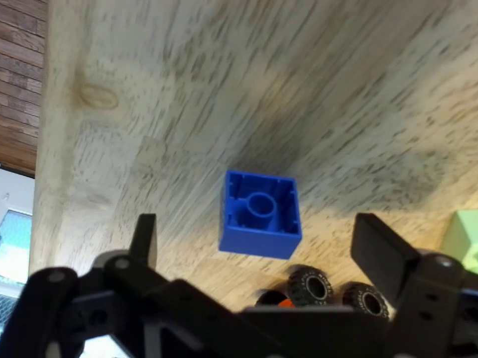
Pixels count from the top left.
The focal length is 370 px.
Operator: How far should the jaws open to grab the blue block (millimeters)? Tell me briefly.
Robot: The blue block is roughly 31mm across.
